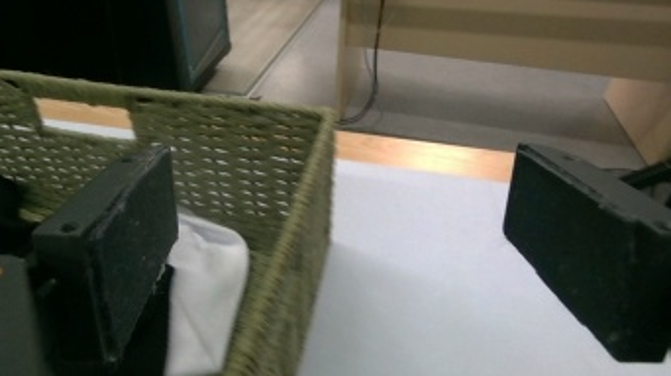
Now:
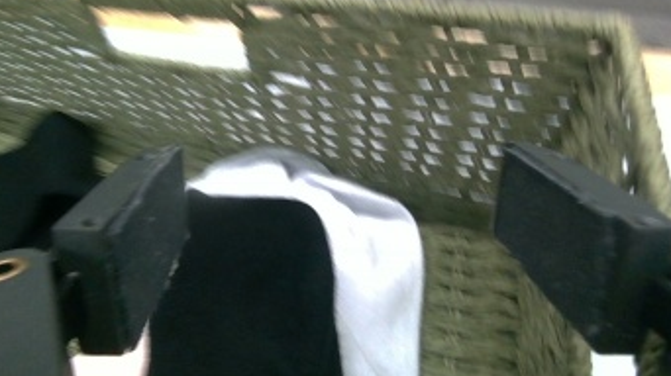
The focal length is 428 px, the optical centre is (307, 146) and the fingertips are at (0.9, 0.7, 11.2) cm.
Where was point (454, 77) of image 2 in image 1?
[259, 143]
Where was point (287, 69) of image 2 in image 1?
[160, 140]
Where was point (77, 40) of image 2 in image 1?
[19, 119]
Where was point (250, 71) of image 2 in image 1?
[136, 140]
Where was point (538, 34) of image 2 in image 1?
[293, 117]
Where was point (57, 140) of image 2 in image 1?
out of view
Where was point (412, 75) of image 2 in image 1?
[236, 142]
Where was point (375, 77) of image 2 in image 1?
[215, 145]
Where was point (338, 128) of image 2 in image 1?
[198, 180]
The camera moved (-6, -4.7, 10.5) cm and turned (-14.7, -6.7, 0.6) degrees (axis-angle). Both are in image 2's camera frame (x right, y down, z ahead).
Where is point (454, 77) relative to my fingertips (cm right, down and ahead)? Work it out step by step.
In image 1: (259, 143)
Lens distortion: small
Without the rotation = (259, 143) rotated by (14.7, 6.7, -0.6) degrees = (308, 31)
Disparity in x = 308 - 454 = -146 px
Pixels from centre = 308 - 307 = 1 px
Depth = (focal length * move right - pixels from centre * move ahead) / disparity = (428 * (-6) - 1 * 10.5) / (-146) = (-2568 - 10.5) / (-146) = -2578.5 / (-146) = 17.7 cm
Right of the camera = (x - centre x) * depth / focal length = (454 - 307) * 17.7 / 428 = 6.1 cm
Down from the camera = (y - centre y) * depth / focal length = (77 - 146) * 17.7 / 428 = -2.9 cm
From the fingertips = (right, down, depth) - fingertips = (6.1, -2.9, 17.7) - (0.9, 0.7, 11.2) = (5.2, -3.6, 6.5) cm
Would closing now pinch that exact spot? no
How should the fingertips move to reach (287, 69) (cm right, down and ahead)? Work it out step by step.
In image 1: (160, 140)
Lens distortion: small
Without the rotation = (160, 140) rotated by (14.7, 6.7, -0.6) degrees = (209, 31)
Disparity in x = 209 - 287 = -78 px
Pixels from centre = 209 - 307 = -98 px
Depth = (focal length * move right - pixels from centre * move ahead) / disparity = (428 * (-6) - (-98) * 10.5) / (-78) = (-2568 - (-1029)) / (-78) = -1539 / (-78) = 19.7 cm
Right of the camera = (x - centre x) * depth / focal length = (287 - 307) * 19.7 / 428 = -0.9 cm
Down from the camera = (y - centre y) * depth / focal length = (69 - 146) * 19.7 / 428 = -3.5 cm
From the fingertips = (right, down, depth) - fingertips = (-0.9, -3.5, 19.7) - (0.9, 0.7, 11.2) = (-1.8, -4.2, 8.5) cm
Would closing now pinch that exact spot? no
